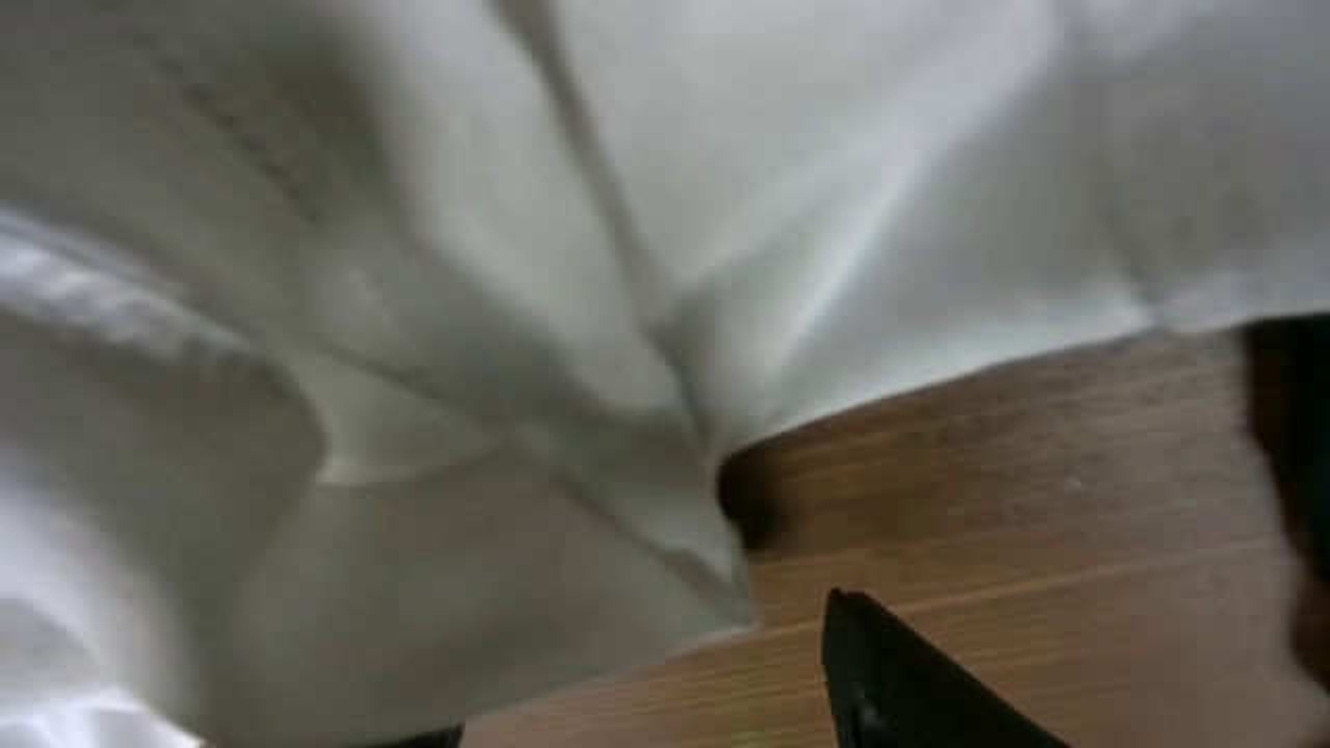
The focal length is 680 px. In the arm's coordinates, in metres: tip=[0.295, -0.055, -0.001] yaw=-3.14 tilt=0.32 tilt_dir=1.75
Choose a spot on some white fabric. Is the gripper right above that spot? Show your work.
White fabric: at (460, 256)
Going straight down, the gripper lands at: (653, 561)
Offset right in the picture: about -0.020 m
Offset up in the picture: about 0.052 m
Picture right, in the arm's axes = (cos(yaw), sin(yaw)) = (cos(-3.14), sin(-3.14)) = (-1.000, -0.002)
Picture up, in the arm's axes = (-sin(yaw), cos(yaw)) = (0.002, -1.000)
Move = offset right * picture right + offset up * picture up = -0.020 * (-1.000, -0.002) + 0.052 * (0.002, -1.000) = (0.020, -0.052) m
New position = tip + move = (0.295, -0.055) + (0.020, -0.052) = (0.315, -0.107) m
Length of the move = sqrt(0.020^2 + (-0.052)^2) = 0.056 m
Lined up (within 0.02 m)? 0.056 >= 0.02, so no
